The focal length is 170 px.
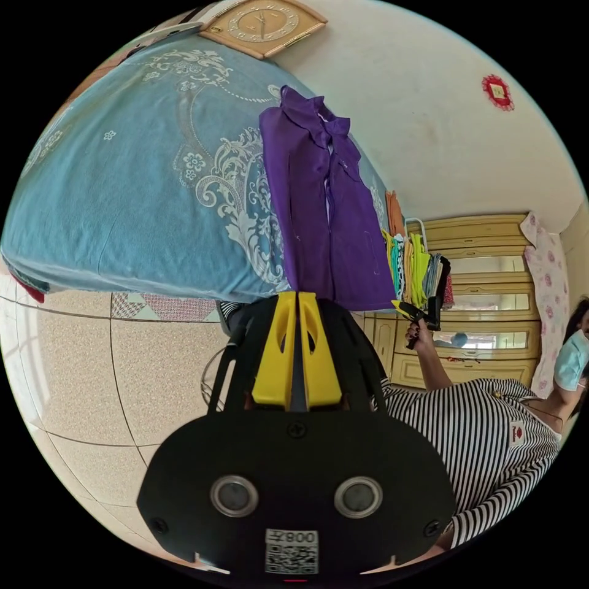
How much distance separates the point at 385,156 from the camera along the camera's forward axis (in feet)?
3.357

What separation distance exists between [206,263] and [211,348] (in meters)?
0.830

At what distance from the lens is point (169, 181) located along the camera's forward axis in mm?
216

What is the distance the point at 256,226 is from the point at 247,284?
0.448 ft

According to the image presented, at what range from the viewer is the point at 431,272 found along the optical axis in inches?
44.26

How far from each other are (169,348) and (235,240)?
2.637ft

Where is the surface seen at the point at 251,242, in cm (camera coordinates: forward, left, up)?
(35.9, 10.2, 12.7)

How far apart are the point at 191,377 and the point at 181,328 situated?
0.297 meters

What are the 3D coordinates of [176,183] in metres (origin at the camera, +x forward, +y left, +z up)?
(0.227, 0.224, 0.215)

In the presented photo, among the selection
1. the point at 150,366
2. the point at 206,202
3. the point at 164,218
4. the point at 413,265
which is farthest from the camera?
the point at 413,265

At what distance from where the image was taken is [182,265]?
0.259 meters

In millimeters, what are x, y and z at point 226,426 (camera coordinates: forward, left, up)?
(46, 24, -43)

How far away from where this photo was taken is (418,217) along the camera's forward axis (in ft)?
5.956

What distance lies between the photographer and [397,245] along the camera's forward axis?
96.7 centimetres

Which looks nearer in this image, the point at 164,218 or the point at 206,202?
the point at 164,218

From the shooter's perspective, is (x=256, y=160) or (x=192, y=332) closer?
(x=256, y=160)

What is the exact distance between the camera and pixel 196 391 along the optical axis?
2.792 feet

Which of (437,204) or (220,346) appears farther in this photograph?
(437,204)

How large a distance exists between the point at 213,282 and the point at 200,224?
11.7cm

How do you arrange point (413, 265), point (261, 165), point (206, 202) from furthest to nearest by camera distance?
point (413, 265), point (261, 165), point (206, 202)

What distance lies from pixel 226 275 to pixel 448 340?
252.4 centimetres

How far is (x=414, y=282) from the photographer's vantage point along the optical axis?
0.874 m

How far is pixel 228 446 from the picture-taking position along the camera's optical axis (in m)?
0.041
